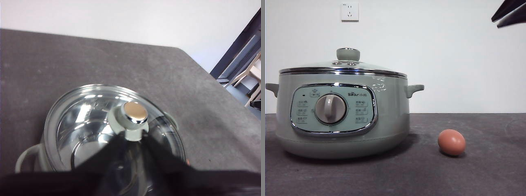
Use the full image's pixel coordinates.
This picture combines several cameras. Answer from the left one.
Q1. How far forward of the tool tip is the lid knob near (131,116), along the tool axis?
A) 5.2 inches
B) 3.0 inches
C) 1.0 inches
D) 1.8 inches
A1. A

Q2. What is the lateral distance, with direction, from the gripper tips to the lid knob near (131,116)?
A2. Left 0.1 inches.

